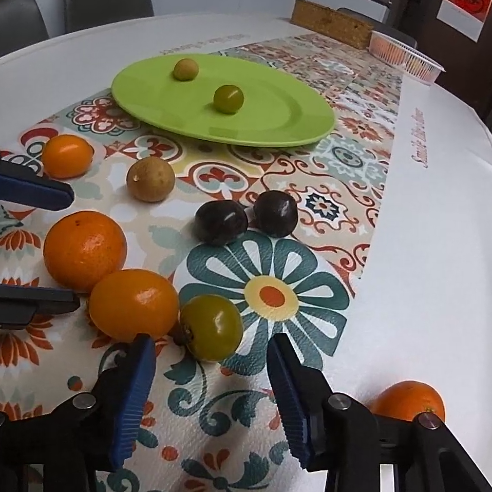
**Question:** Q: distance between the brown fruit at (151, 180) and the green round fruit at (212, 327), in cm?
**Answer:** 9.5 cm

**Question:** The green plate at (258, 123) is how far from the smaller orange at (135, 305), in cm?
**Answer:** 21.3 cm

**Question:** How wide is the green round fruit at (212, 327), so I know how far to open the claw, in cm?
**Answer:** 2.7 cm

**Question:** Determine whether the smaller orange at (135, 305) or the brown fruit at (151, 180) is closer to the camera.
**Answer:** the smaller orange

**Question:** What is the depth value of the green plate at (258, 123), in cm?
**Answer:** 26.6 cm

